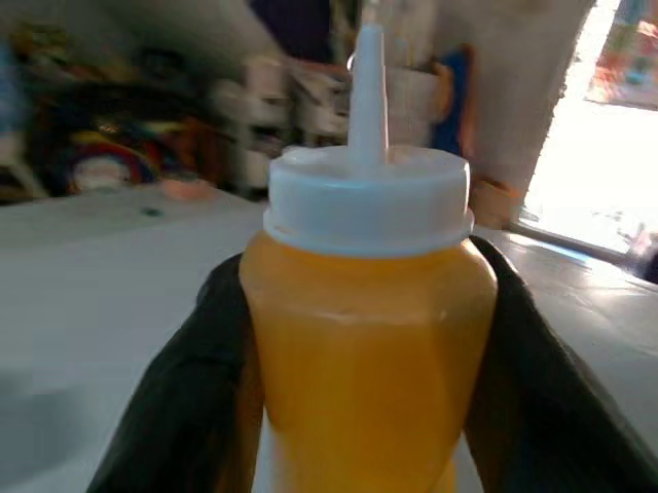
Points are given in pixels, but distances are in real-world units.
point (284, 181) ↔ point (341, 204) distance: 0.010m.
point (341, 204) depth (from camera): 0.059m.
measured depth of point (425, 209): 0.060m.
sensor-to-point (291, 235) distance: 0.064m.
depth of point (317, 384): 0.063m.
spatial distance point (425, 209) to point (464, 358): 0.024m.
